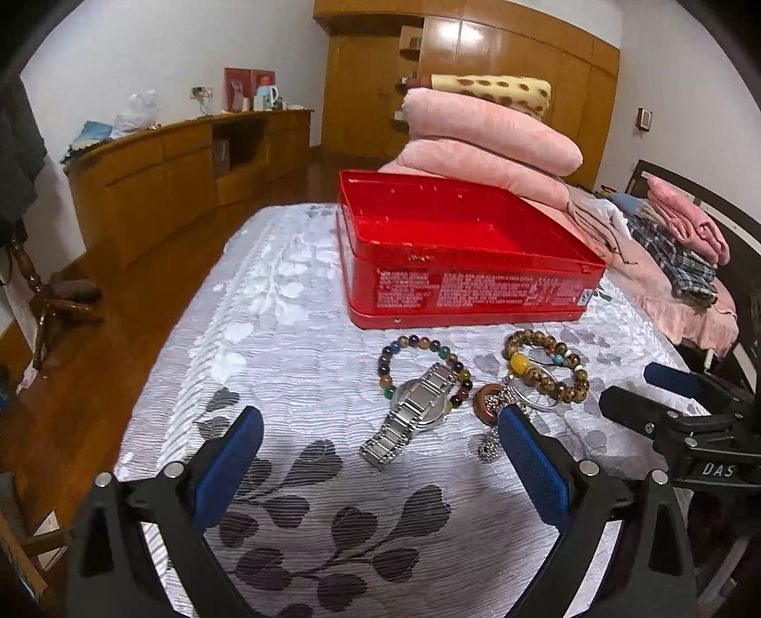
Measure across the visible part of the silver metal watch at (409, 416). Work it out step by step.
Physical span ≈ 2.3 cm
Endpoints: (393, 396), (421, 430)
Apparent span = √((421 − 393)² + (430 − 396)²) = 44 px
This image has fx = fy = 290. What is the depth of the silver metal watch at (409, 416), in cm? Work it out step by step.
Depth = focal length × physical span ÷ apparent span = 290 × 2.3 ÷ 44 = 15.2 cm
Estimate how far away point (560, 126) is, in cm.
221.9
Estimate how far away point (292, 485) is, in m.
0.121
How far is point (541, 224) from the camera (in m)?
0.317
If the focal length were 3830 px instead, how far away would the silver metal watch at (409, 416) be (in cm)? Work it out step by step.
Depth = focal length × physical span ÷ apparent span = 3830 × 2.3 ÷ 44 = 200.2 cm
